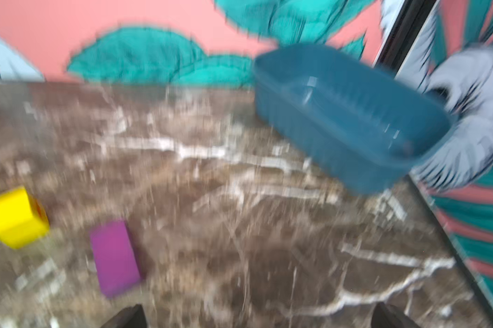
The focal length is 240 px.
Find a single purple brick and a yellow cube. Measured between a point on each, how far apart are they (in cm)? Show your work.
Single purple brick: at (117, 257), depth ~ 20.0 cm
Yellow cube: at (16, 217), depth ~ 19.7 cm
Gap across the image ~ 8.9 cm
Depth gap = 20.0 - 19.7 = 0.3 cm
Straight-line distance = sqrt(gap across the image**2 + depth gap**2) = sqrt(8.9**2 + 0.3**2) = 8.9 cm
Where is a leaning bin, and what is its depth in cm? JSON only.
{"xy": [303, 140], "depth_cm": 29.6}
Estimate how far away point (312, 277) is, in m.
0.218
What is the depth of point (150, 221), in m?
0.238
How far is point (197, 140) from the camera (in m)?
0.311
